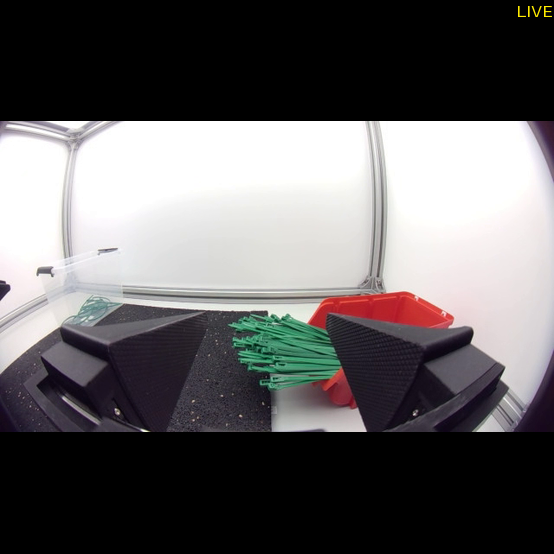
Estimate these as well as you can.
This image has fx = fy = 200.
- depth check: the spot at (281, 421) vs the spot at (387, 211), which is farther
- the spot at (387, 211)
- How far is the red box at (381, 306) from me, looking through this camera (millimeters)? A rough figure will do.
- 321 mm
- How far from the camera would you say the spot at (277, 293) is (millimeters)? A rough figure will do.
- 606 mm
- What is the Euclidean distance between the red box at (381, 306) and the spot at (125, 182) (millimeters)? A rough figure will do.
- 878 mm
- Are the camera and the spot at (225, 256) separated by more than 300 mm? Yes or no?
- yes
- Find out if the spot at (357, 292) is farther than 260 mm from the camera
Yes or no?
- yes
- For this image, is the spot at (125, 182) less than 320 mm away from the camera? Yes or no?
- no
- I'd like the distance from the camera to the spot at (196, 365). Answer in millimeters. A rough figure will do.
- 297 mm
